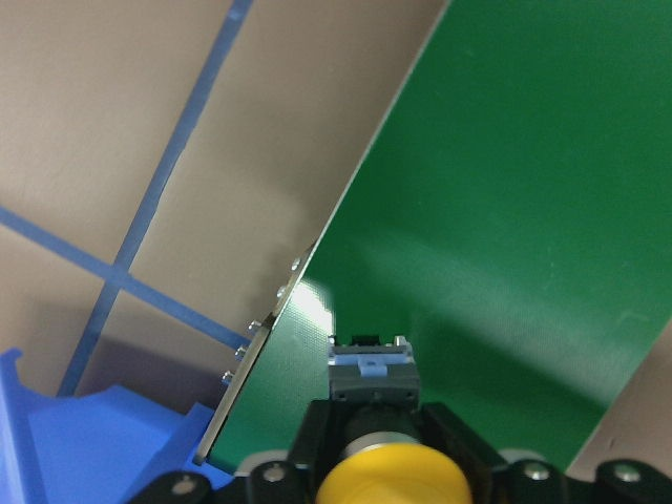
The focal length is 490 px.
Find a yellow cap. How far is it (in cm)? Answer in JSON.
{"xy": [400, 473], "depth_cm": 11.5}
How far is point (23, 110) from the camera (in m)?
0.29
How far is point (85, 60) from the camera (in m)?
0.28
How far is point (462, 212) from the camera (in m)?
0.21
